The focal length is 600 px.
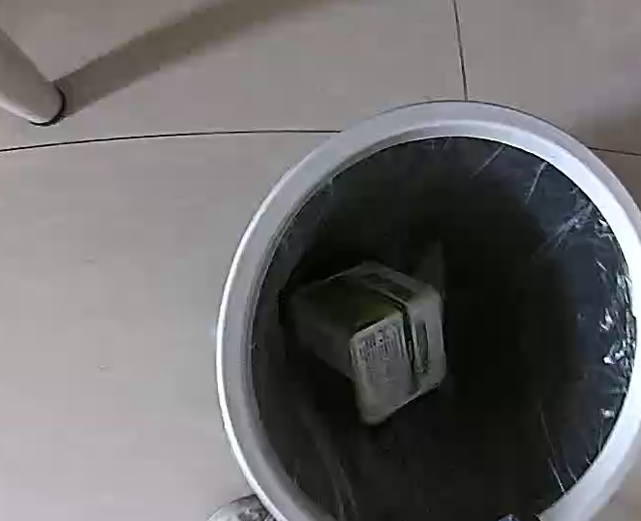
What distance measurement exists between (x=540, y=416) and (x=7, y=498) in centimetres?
50.1

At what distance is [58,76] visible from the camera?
51.5 centimetres

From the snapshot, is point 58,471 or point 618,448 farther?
point 58,471

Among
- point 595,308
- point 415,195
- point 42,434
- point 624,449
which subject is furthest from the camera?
point 42,434

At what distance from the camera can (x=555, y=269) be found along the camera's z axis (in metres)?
0.366

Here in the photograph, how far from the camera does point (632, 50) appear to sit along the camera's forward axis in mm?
592

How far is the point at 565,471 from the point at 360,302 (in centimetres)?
17.9

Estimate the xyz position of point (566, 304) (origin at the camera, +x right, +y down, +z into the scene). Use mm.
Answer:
(162, 24, 364)

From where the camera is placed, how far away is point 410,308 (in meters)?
0.402

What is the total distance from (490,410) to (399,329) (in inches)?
3.72

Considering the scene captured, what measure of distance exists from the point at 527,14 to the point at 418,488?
496 mm

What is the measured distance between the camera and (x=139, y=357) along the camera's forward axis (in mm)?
519

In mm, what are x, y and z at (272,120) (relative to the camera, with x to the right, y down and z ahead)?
(-42, -131, 539)

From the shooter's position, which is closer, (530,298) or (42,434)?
(530,298)

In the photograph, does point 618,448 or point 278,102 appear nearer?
point 618,448

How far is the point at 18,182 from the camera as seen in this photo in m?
0.508

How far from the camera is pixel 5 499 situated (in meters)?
0.498

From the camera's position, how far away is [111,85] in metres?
0.521

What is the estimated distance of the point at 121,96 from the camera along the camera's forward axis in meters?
0.522

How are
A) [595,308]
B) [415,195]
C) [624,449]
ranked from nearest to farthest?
[624,449] < [595,308] < [415,195]

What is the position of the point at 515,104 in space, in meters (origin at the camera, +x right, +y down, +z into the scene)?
(0.201, -0.163, 0.570)

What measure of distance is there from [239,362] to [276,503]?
7.1cm

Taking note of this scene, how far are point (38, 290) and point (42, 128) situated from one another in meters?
0.157
